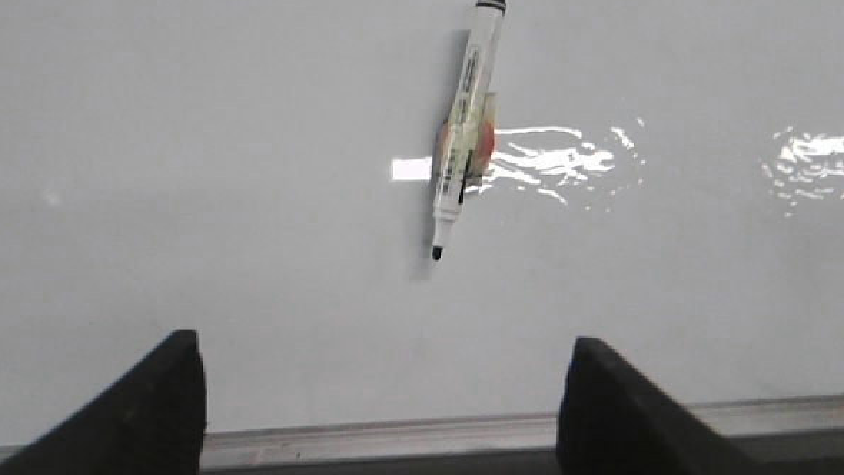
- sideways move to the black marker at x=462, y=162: 42mm right
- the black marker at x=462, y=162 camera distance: 355mm
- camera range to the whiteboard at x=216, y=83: 373mm
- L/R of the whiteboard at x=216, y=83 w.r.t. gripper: left
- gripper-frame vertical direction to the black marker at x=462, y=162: down
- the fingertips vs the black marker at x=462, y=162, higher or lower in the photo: lower
